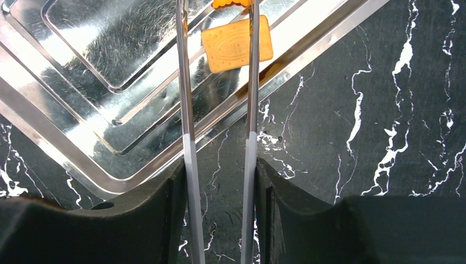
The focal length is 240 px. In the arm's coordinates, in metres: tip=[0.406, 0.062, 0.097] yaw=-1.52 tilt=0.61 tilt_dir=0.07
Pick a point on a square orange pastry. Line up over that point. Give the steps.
Square orange pastry: at (225, 38)
Spot straight below the gripper: (225, 131)
Error right in the picture ≈ 0.002 m
Error up in the picture ≈ 0.080 m
Picture right, in the arm's axes = (cos(yaw), sin(yaw)) = (cos(-1.52), sin(-1.52)) = (0.051, -0.999)
Picture up, in the arm's axes = (-sin(yaw), cos(yaw)) = (0.999, 0.051)
Move = error right · picture right + error up · picture up = 0.002 · (0.051, -0.999) + 0.080 · (0.999, 0.051) = (0.080, 0.002) m
New position = tip + move = (0.406, 0.062) + (0.080, 0.002) = (0.486, 0.064) m
Length of the move = √(0.080² + 0.002²) = 0.080 m
Lined up before the move (within 0.02 m)? 0.080 ≥ 0.02, so no
